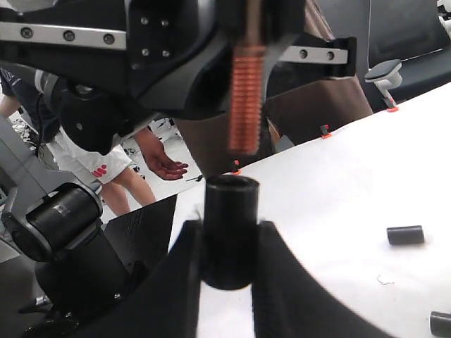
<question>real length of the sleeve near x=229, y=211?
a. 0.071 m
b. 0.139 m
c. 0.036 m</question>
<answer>c</answer>
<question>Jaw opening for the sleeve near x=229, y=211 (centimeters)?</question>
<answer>1.7 cm.</answer>
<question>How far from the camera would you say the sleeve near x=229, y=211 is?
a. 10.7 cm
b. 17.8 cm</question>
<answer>a</answer>
